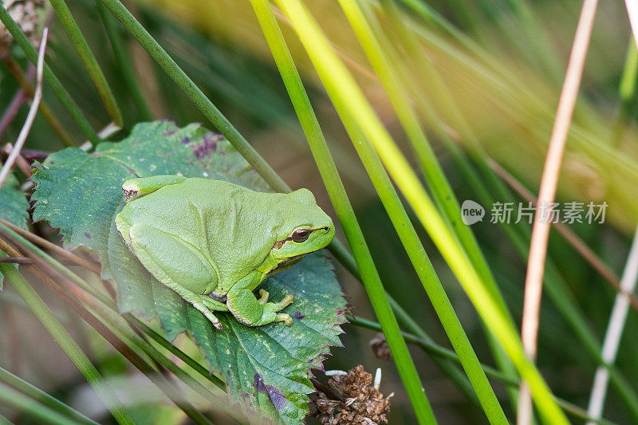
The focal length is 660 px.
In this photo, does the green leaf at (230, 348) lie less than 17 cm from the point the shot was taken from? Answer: yes
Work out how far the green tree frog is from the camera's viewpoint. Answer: 12.5 cm
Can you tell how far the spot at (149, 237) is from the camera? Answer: 11.7 cm
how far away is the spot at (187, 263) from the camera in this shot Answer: 12.0 cm
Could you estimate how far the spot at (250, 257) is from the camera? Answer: 12.6 cm
